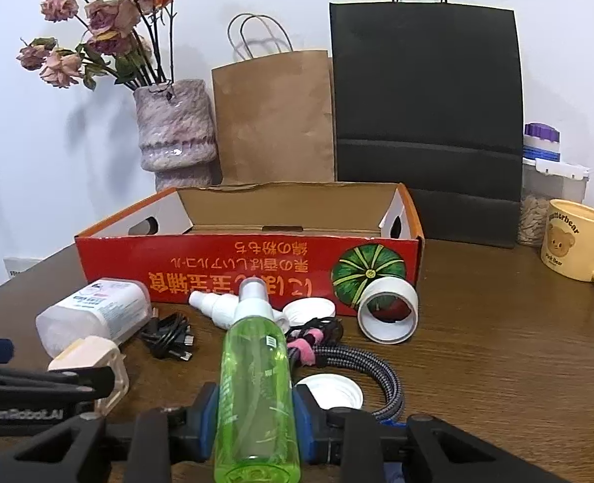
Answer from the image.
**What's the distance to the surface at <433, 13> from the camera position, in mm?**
About 400 mm from the camera.

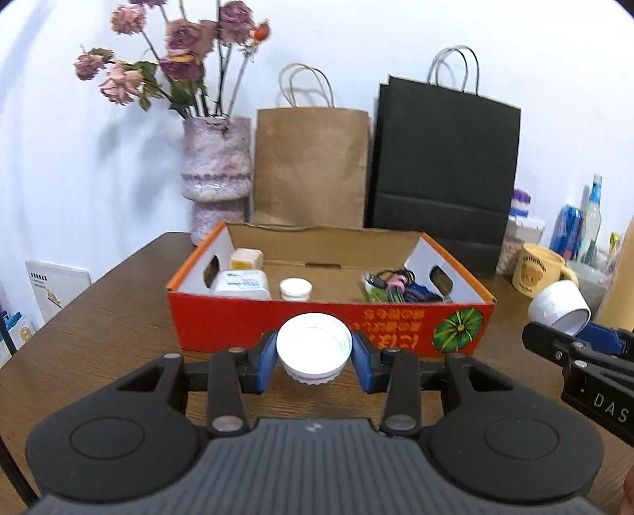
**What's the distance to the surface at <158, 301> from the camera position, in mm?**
About 353 mm from the camera.

